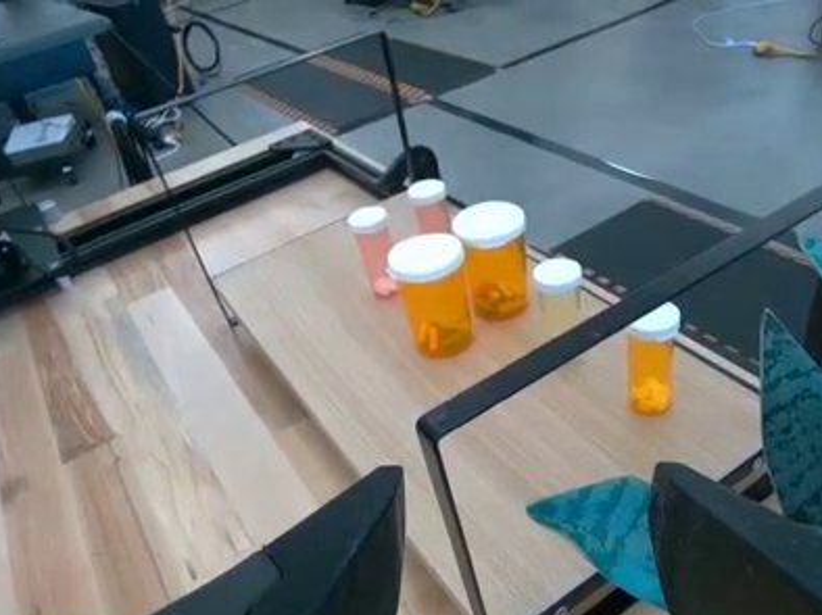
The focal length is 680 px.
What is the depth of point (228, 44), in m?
4.072
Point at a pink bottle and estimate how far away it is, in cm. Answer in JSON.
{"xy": [368, 219], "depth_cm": 45.2}
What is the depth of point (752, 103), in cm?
282.0
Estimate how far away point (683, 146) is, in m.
2.613
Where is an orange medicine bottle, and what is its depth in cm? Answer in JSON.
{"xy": [428, 253], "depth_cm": 39.4}
